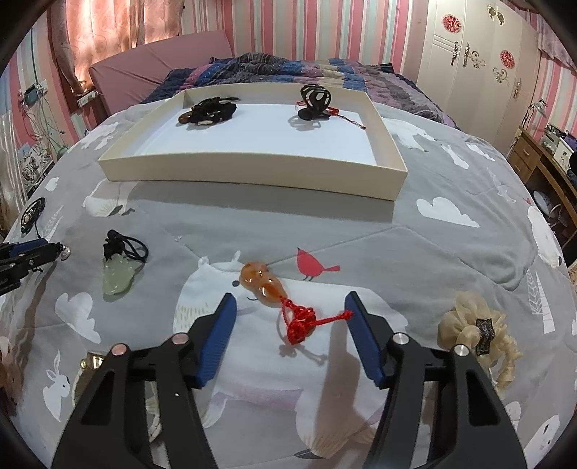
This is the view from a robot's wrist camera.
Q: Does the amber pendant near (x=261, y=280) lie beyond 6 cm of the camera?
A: yes
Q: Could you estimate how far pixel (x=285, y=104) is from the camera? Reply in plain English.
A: That's 31.8 cm.
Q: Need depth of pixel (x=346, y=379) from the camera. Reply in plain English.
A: 10.1 cm or so.
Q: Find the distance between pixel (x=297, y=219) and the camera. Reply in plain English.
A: The depth is 16.9 cm.
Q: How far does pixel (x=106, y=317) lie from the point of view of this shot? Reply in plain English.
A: It's roughly 11.2 cm from the lens.
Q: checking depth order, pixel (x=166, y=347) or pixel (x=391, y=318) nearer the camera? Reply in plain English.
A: That would be pixel (x=166, y=347).
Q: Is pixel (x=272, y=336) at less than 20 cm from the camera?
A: yes
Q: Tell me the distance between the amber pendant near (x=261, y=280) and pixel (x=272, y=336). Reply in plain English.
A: I'd say 3.6 cm.
